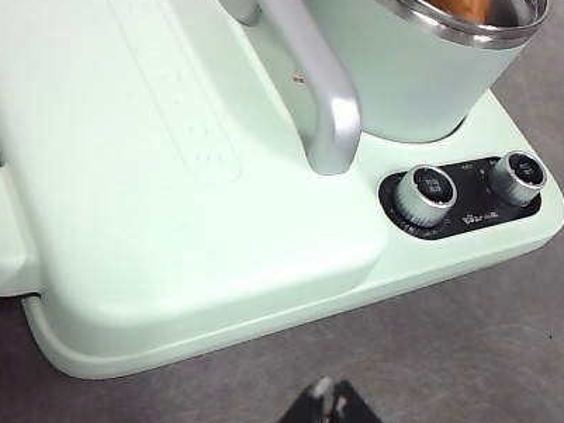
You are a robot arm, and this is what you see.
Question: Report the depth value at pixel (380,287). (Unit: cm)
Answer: 33.9

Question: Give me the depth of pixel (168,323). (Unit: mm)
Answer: 265

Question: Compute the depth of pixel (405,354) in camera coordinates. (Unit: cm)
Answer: 38.6

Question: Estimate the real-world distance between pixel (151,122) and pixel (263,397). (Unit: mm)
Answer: 153

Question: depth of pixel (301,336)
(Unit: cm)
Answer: 37.0

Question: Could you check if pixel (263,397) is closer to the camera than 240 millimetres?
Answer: no

